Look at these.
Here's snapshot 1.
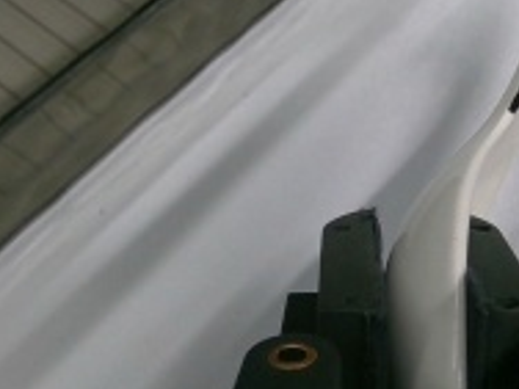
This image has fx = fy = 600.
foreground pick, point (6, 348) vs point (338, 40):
Point (6, 348)
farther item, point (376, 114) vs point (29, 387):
Point (376, 114)
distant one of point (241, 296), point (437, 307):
Point (241, 296)
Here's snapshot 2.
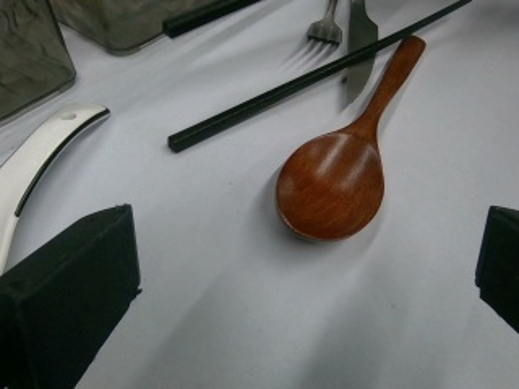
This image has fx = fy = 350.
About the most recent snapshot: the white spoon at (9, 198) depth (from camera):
0.126 metres
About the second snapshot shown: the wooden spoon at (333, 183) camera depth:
0.139 metres
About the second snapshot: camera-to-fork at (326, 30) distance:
0.231 metres
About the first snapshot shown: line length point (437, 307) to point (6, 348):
0.104 metres
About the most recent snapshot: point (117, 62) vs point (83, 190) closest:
Point (83, 190)
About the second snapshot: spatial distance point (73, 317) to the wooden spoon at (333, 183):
0.101 metres
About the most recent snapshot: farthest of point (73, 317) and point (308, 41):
Point (308, 41)
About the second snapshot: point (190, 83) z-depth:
0.190 metres
